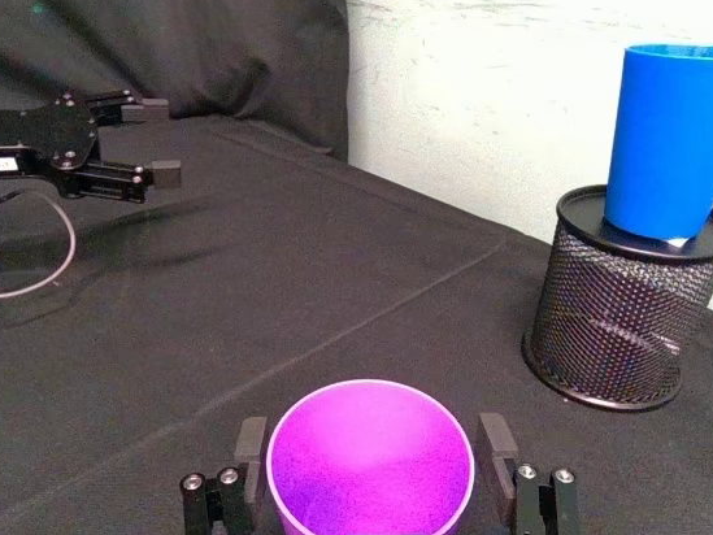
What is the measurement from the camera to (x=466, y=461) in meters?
0.147

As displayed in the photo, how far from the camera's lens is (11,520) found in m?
0.219

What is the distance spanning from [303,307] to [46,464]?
18.0 cm

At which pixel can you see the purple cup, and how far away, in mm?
(372,481), 174 mm

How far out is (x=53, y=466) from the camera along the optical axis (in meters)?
0.243

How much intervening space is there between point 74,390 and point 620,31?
2.144 feet

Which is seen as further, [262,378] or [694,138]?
[262,378]

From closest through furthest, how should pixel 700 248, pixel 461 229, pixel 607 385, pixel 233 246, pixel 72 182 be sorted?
pixel 700 248, pixel 607 385, pixel 72 182, pixel 233 246, pixel 461 229

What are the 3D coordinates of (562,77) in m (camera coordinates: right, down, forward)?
(0.264, -0.244, 0.662)

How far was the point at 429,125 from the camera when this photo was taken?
2.840ft

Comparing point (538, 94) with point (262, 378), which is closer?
point (262, 378)

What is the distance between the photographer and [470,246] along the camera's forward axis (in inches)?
17.47

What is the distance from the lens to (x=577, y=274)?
0.263 metres

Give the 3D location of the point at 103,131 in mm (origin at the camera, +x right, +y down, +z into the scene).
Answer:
(-371, -199, 731)

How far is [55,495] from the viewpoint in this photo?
0.230 meters

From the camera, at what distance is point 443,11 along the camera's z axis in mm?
770

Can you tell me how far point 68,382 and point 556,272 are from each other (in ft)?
0.933

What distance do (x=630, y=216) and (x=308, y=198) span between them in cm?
33.8
